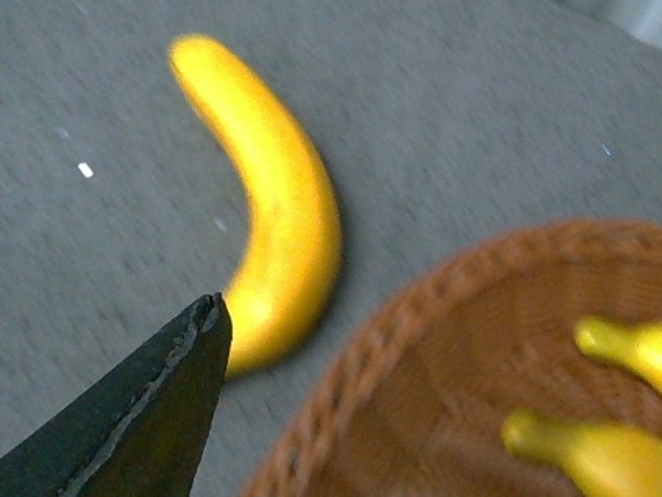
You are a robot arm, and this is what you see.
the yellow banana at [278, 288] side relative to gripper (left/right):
left
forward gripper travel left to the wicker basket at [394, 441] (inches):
2.9
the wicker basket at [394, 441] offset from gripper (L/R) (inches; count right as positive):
-0.6
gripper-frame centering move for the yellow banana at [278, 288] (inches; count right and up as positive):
[-2.4, -3.9]
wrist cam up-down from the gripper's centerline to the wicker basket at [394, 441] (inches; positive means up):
-5.4
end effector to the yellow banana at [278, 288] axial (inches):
4.7
